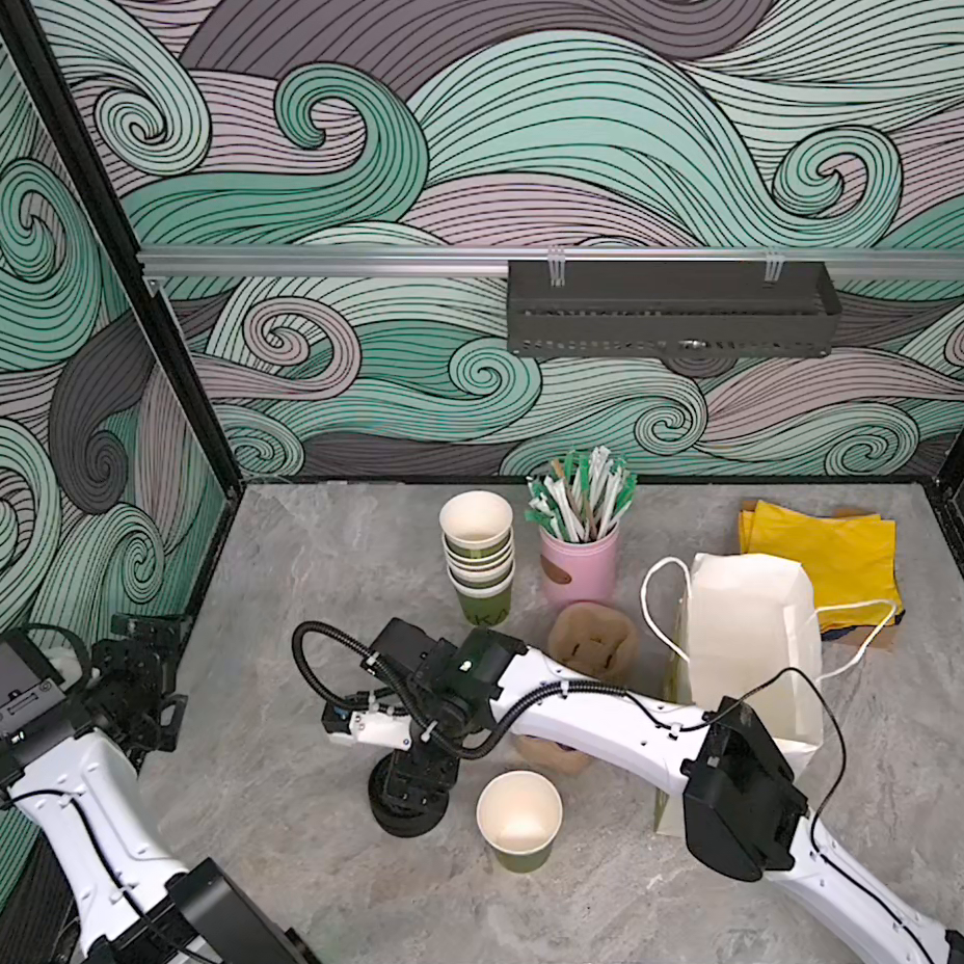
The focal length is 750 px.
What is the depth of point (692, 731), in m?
0.580
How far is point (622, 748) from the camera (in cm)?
59.1
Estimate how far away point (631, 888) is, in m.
0.833
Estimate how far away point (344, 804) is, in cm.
89.6
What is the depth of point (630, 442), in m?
1.226
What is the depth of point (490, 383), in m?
1.143
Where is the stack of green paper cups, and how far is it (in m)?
(477, 529), 0.965 m
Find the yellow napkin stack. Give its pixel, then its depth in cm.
(853, 563), 107.7 cm
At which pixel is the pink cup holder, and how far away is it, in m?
(571, 570), 0.994 m
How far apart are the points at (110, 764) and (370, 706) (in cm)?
27.3
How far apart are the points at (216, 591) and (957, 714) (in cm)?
103.2
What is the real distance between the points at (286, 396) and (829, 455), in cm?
87.2
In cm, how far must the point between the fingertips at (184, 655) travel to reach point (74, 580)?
20.4
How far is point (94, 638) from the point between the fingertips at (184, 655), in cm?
20.8
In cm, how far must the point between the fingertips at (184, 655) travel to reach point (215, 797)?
21.1
